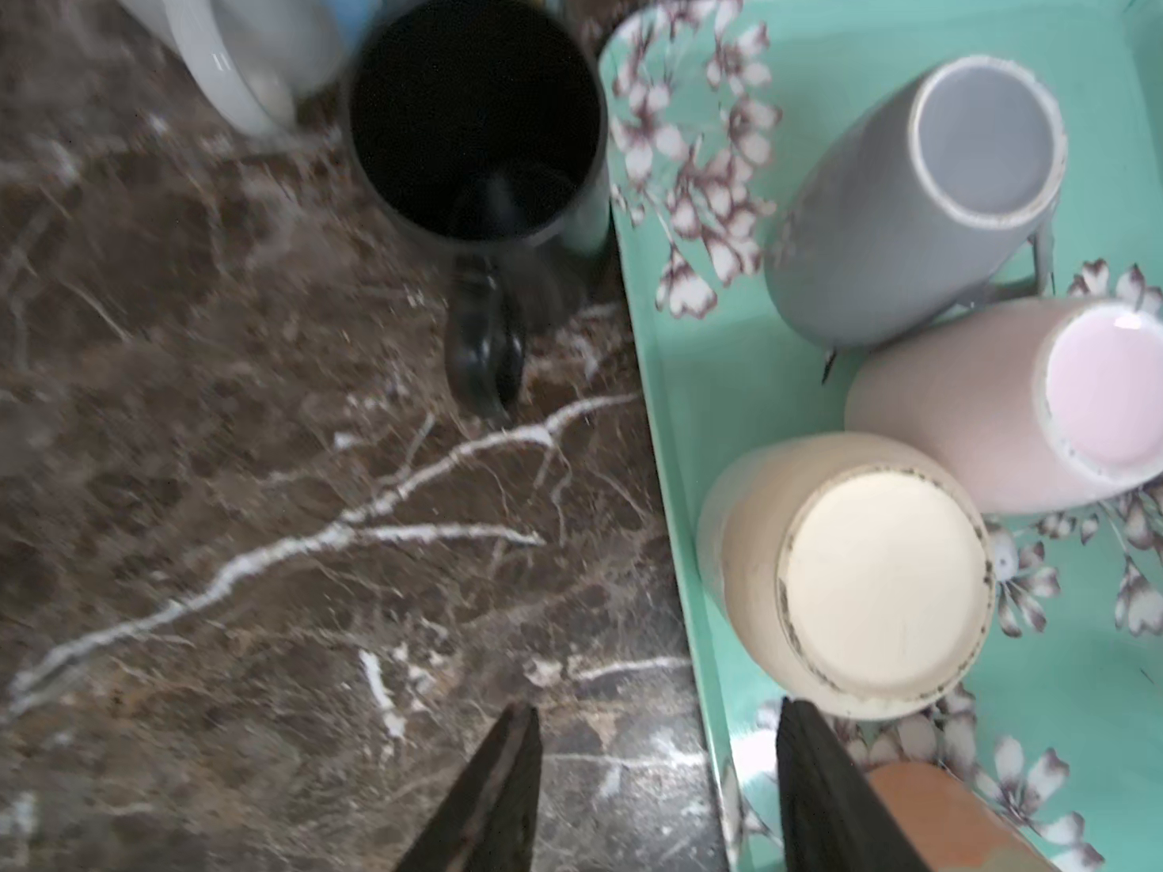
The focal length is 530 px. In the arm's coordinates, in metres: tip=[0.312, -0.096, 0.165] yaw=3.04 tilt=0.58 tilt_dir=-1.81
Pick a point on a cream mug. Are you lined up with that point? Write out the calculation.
Cream mug: at (878, 571)
Where the gripper would land: (629, 583)
Offset right in the picture ≈ 0.071 m
Offset up in the picture ≈ 0.017 m
Picture right, in the arm's axes = (cos(yaw), sin(yaw)) = (cos(3.04), sin(3.04)) = (-0.995, 0.101)
Picture up, in the arm's axes = (-sin(yaw), cos(yaw)) = (-0.101, -0.995)
Move = offset right · picture right + offset up · picture up = 0.071 · (-0.995, 0.101) + 0.017 · (-0.101, -0.995) = (-0.072, -0.010) m
Target = tip + move = (0.312, -0.096) + (-0.072, -0.010) = (0.240, -0.106) m
Distance to move = √((-0.072)² + (-0.010)²) = 0.073 m
Lined up (within 0.02 m)? 0.073 ≥ 0.02, so no
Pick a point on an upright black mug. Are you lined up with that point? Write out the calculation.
Upright black mug: at (473, 111)
Where the gripper would land: (629, 583)
Offset right in the picture ≈ -0.065 m
Offset up in the picture ≈ 0.183 m
Picture right, in the arm's axes = (cos(yaw), sin(yaw)) = (cos(3.04), sin(3.04)) = (-0.995, 0.101)
Picture up, in the arm's axes = (-sin(yaw), cos(yaw)) = (-0.101, -0.995)
Move = offset right · picture right + offset up · picture up = -0.065 · (-0.995, 0.101) + 0.183 · (-0.101, -0.995) = (0.046, -0.189) m
Target = tip + move = (0.312, -0.096) + (0.046, -0.189) = (0.358, -0.285) m
Distance to move = √(0.046² + (-0.189)²) = 0.195 m
Lined up (within 0.02 m)? 0.195 ≥ 0.02, so no
